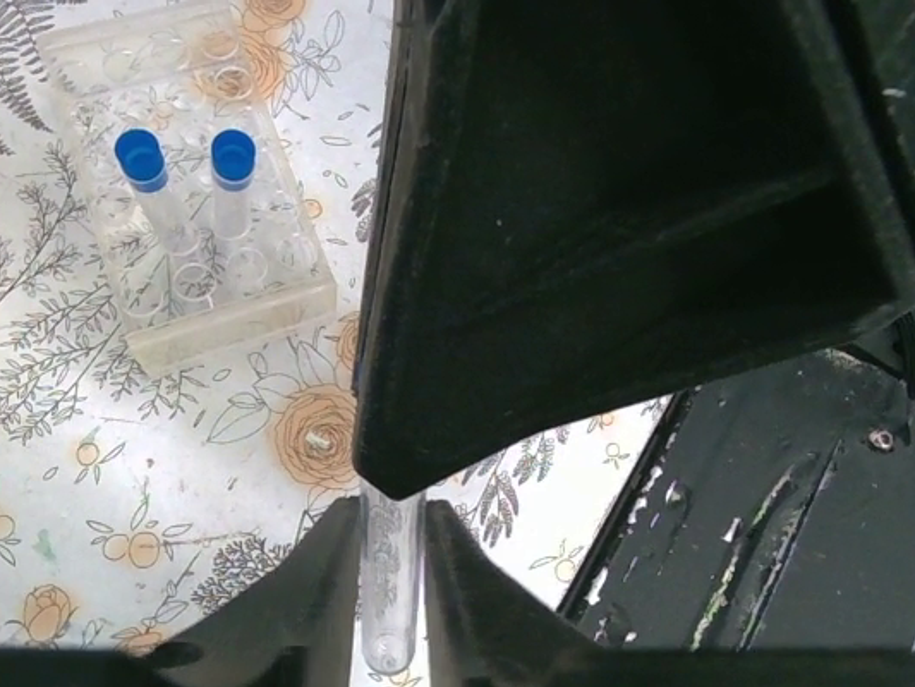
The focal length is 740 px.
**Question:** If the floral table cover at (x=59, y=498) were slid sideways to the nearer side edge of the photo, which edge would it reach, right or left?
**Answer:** left

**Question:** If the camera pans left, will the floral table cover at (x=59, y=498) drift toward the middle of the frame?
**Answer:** yes

